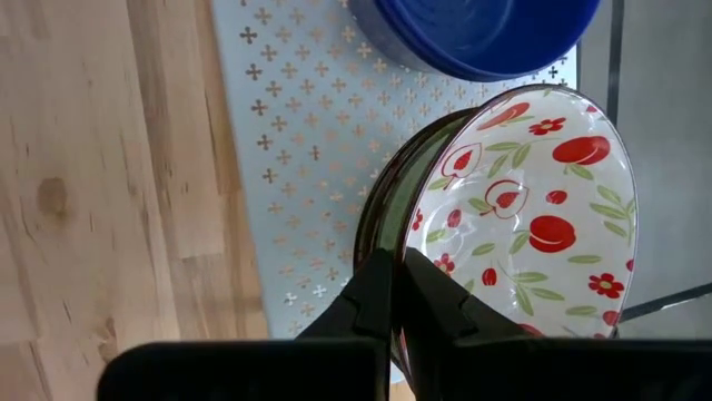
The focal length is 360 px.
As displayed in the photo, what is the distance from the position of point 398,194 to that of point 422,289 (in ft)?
0.151

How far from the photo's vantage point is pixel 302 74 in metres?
0.174

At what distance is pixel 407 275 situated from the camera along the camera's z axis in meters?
0.085

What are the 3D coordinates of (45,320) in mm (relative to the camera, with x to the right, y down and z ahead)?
(-232, 87, 261)

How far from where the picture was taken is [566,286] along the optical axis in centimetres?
15.7

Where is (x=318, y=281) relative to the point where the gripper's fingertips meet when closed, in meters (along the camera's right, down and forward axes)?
(-0.033, 0.024, 0.081)

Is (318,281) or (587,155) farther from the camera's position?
(318,281)

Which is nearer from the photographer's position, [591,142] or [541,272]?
[591,142]

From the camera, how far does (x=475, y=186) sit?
0.513 feet

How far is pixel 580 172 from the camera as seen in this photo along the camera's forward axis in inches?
5.90

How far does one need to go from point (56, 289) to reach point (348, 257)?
22.9 centimetres

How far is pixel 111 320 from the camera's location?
277mm

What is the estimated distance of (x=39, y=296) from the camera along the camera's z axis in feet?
0.846

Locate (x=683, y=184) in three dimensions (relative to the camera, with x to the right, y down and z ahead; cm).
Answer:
(176.1, -9.2, 195.0)

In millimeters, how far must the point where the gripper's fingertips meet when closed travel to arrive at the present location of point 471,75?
86

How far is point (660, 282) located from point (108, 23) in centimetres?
261.4

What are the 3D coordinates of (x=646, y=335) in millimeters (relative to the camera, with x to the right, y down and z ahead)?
(1608, 758, 2008)

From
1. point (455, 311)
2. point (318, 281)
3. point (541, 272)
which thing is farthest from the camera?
point (318, 281)

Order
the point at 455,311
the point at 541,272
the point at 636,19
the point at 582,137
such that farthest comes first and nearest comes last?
the point at 636,19
the point at 541,272
the point at 582,137
the point at 455,311

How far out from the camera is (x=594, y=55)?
1584 millimetres

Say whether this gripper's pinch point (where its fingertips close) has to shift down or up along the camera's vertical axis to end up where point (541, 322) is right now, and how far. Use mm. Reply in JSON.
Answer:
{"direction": "down", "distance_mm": 34}

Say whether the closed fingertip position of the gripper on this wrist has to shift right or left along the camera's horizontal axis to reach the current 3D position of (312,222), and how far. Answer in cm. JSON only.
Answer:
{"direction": "left", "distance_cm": 3.6}

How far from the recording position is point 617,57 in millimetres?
1641

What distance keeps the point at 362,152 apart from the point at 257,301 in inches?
7.59

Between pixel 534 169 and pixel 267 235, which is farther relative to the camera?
pixel 267 235

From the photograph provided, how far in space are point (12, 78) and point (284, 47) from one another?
0.681ft

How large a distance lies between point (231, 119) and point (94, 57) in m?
0.169
